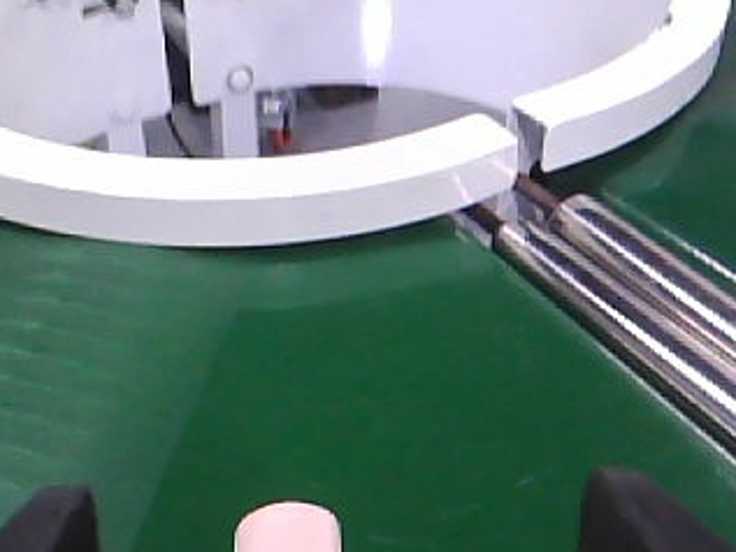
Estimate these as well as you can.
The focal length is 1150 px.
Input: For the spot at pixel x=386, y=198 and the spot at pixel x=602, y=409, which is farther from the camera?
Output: the spot at pixel x=386, y=198
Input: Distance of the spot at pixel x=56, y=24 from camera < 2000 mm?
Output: yes
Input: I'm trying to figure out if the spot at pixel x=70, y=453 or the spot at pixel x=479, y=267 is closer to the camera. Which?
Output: the spot at pixel x=70, y=453
